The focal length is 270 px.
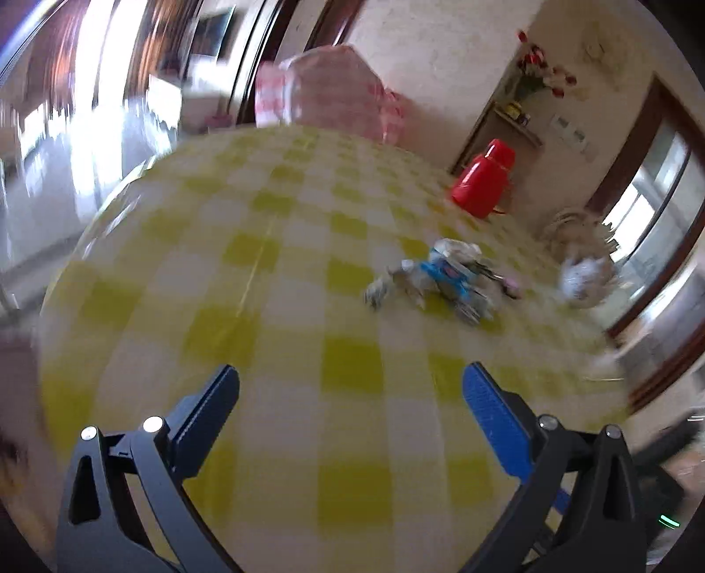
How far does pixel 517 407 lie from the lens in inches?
2.84

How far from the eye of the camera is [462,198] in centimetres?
69.5

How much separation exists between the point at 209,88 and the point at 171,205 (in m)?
3.13

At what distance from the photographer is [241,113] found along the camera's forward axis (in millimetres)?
2074

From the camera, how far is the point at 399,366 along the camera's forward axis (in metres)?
0.25

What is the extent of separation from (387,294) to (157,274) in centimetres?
24.9

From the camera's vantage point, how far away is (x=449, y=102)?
1057 mm

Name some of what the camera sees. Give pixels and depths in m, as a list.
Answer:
- red thermos [483,185]: 0.653 m
- yellow-checked tablecloth [282,309]: 0.243 m
- teapot [582,278]: 0.550 m

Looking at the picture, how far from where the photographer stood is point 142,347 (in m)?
0.16

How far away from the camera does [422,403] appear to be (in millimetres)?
229

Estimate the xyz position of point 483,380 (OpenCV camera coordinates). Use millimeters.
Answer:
(51, 35, 92)

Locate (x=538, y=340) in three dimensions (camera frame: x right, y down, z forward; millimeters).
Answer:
(334, 89, 396)

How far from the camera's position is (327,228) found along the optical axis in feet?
1.19

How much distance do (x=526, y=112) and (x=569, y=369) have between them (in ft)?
4.44

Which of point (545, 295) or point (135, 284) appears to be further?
point (545, 295)

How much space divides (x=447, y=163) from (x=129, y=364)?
1.45 m

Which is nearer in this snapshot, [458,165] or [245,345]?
[245,345]

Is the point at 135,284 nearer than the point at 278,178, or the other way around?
the point at 135,284
